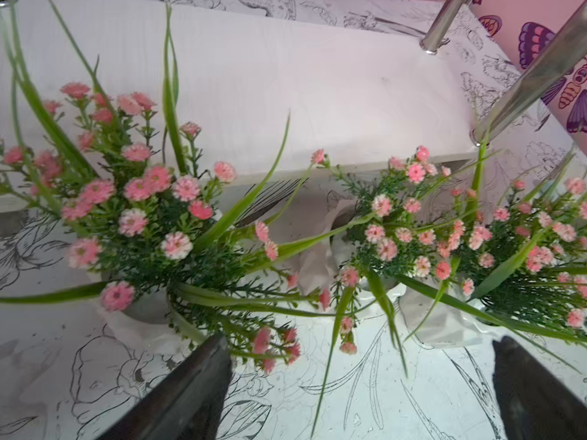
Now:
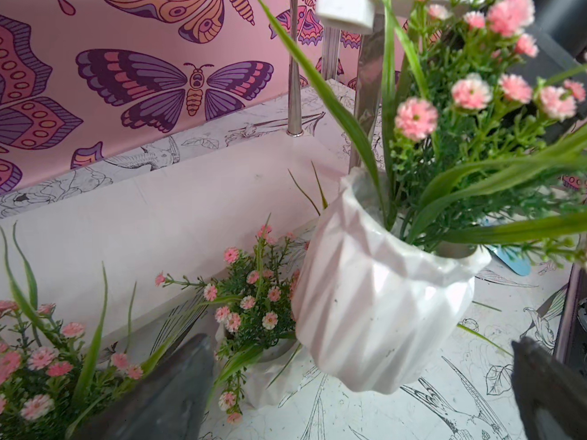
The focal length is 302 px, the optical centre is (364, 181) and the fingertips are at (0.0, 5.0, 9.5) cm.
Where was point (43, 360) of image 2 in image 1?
[188, 193]
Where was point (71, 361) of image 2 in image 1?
[207, 203]
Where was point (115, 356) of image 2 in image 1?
[258, 225]
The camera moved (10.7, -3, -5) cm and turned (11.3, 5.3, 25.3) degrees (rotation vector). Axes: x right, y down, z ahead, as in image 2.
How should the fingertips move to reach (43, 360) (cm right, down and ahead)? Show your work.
Match in image 1: (188, 193)
Lens distortion: small
Corrected for the turn = (188, 193) rotated by (-11.3, -5.3, -25.3) degrees = (177, 345)
Disparity in x = 177 - 43 = 134 px
Pixels from centre = 177 - 364 = -187 px
Depth = (focal length * move right - pixels from centre * move ahead) / disparity = (302 * 10.7 - (-187) * (-5)) / 134 = (3231.4 - 935) / 134 = 2296.4 / 134 = 17.1 cm
Right of the camera ≈ -18.2 cm
Down from the camera ≈ 9.5 cm
Offset = (right, down, depth) - fingertips = (-18.2, 9.5, 17.1) - (0.0, 5.0, 9.5) = (-18.2, 4.5, 7.6) cm
Between the fingers? no
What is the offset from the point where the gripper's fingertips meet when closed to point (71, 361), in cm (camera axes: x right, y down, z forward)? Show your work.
Match in image 1: (207, 203)
Lens distortion: small
Corrected for the turn = (207, 203) rotated by (-11.3, -5.3, -25.3) degrees = (201, 346)
Disparity in x = 201 - 71 = 130 px
Pixels from centre = 201 - 364 = -163 px
Depth = (focal length * move right - pixels from centre * move ahead) / disparity = (302 * 10.7 - (-163) * (-5)) / 130 = (3231.4 - 815) / 130 = 2416.4 / 130 = 18.6 cm
Right of the camera ≈ -18.1 cm
Down from the camera ≈ 10.4 cm
Offset = (right, down, depth) - fingertips = (-18.1, 10.4, 18.6) - (0.0, 5.0, 9.5) = (-18.1, 5.4, 9.1) cm
Between the fingers? no
